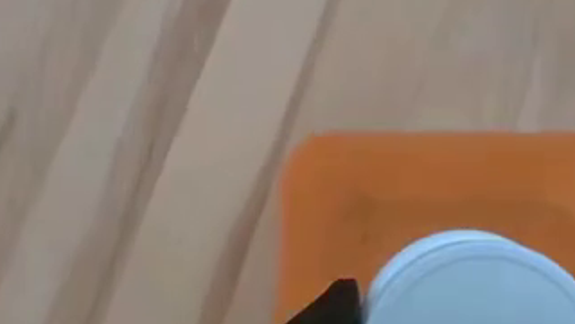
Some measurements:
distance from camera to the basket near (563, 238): 23 centimeters
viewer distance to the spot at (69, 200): 27 centimeters
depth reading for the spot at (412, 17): 27 centimeters
